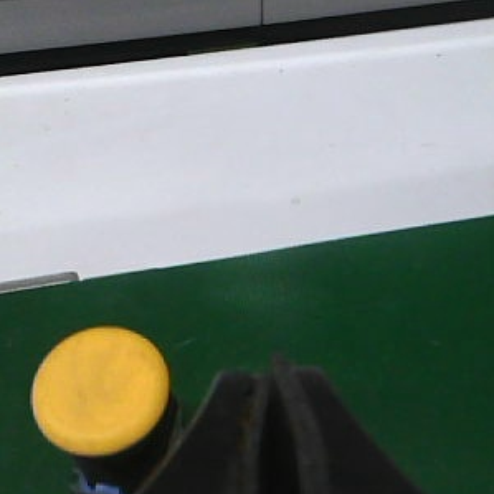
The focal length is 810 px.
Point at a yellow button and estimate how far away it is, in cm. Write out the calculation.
Location: (103, 382)
Edges: (37, 422), (162, 359)
Size in the image = sqrt((162 - 37)^2 + (422 - 359)^2) = 140 px
Actual size ≈ 4.0 cm
Distance from the camera = focal length * actual size / size in the image = 810 * 4.0 / 140 = 23.1 cm
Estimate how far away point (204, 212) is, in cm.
42.2
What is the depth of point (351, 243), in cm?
33.2
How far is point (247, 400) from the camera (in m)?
0.11
